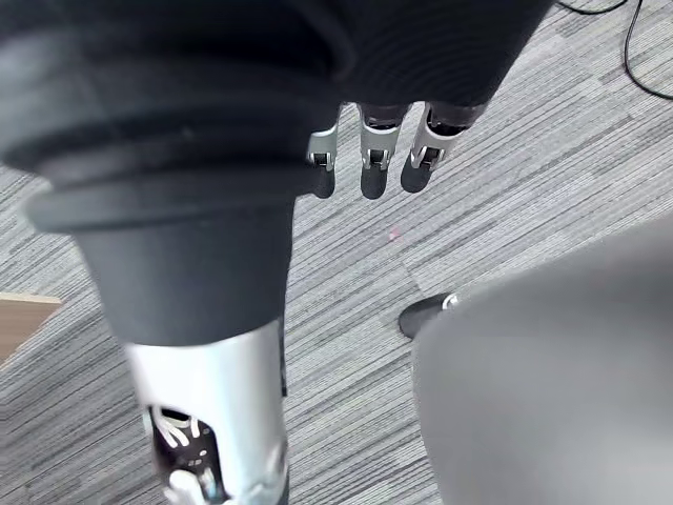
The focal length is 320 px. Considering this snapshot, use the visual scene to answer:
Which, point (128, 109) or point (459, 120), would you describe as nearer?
point (128, 109)

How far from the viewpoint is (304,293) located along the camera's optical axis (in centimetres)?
62.2

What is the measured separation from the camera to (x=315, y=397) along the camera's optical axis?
592 millimetres

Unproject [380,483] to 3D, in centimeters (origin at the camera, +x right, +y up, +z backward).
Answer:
(9.0, -37.9, -54.8)

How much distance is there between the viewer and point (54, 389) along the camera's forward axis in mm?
709

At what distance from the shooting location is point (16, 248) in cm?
78.6

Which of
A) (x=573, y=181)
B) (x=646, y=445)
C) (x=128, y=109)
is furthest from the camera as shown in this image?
(x=573, y=181)

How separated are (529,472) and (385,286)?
471 millimetres

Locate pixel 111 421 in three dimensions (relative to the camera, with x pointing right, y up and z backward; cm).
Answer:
(-46.1, -33.2, -66.7)

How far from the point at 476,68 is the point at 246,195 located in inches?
2.18

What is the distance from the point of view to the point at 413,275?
0.586 meters

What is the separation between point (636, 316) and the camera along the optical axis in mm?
88

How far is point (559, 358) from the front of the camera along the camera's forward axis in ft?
0.308

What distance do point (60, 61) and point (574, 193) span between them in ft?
2.275

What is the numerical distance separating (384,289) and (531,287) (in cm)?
48.2

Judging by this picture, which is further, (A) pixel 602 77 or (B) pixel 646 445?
(A) pixel 602 77

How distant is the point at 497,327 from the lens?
0.361ft

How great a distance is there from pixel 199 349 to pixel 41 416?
97.2 cm

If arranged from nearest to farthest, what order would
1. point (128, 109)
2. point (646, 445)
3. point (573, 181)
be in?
1. point (128, 109)
2. point (646, 445)
3. point (573, 181)

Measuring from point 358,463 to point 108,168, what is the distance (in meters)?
0.642

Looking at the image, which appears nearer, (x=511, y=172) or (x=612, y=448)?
(x=612, y=448)

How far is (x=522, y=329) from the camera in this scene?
104 millimetres

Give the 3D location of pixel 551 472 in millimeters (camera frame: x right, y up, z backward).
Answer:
(86, -80, -119)
